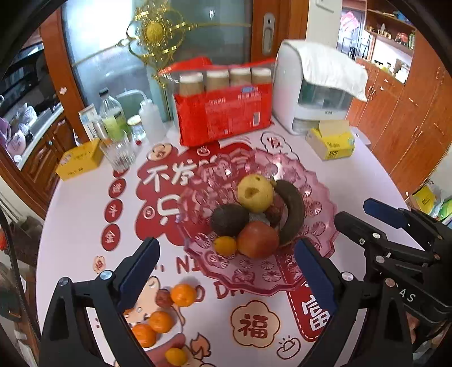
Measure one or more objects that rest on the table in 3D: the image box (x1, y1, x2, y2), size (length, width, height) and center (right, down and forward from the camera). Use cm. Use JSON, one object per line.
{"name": "orange tangerine", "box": [147, 311, 174, 333], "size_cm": [4.2, 3.6, 3.1], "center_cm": [-10.2, 22.0, 19.8]}

